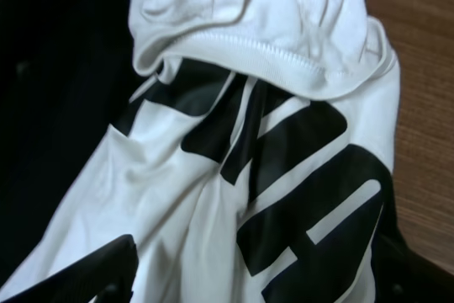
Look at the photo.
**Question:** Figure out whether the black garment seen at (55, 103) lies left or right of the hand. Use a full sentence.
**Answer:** Aligning the TCP with the black garment seen at (55, 103) requires a shift to the left.

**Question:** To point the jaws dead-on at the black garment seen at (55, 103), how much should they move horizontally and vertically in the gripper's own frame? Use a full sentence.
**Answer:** Move the gripper 113 mm to the left and 30 mm up.

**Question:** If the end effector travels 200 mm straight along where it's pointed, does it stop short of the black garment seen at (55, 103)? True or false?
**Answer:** false

